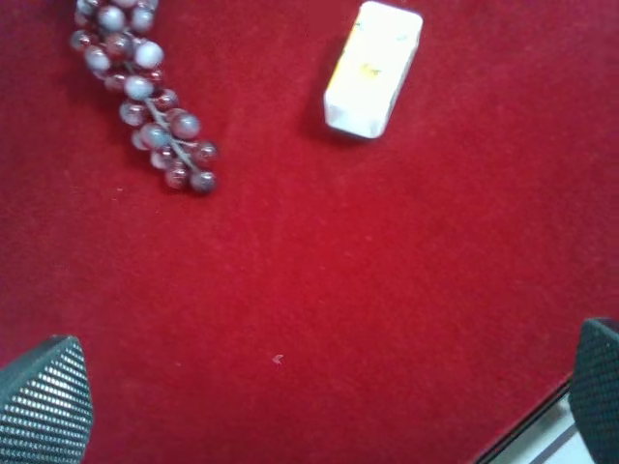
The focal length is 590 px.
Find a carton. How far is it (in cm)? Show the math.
Pixel: (373, 69)
Endpoints: (339, 57), (403, 82)
Span in pixels = √((403 - 339)² + (82 - 57)²) = 69 px
Physical span ≈ 4.6 cm
Depth = focal length × physical span / span in pixels = 590 × 4.6 / 69 = 39.3 cm
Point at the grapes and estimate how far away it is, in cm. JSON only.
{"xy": [141, 93], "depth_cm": 40.5}
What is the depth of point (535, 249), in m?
0.395
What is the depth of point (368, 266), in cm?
39.9
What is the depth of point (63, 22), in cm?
47.0
